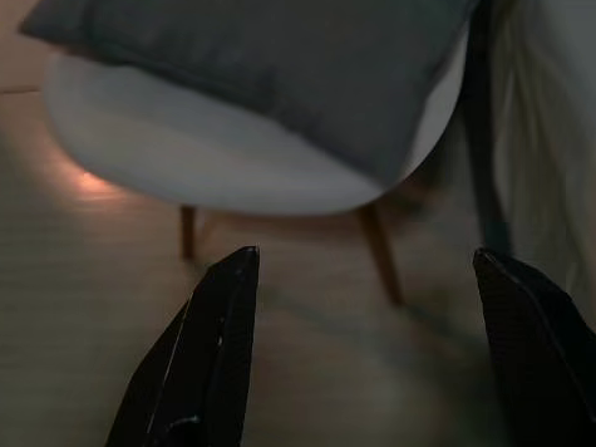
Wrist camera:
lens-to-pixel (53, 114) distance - 51.9 cm
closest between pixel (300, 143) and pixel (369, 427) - pixel (300, 143)
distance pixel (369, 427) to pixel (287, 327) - 19.6 cm
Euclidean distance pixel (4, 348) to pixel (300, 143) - 72.2 cm
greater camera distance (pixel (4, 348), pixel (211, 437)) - pixel (4, 348)
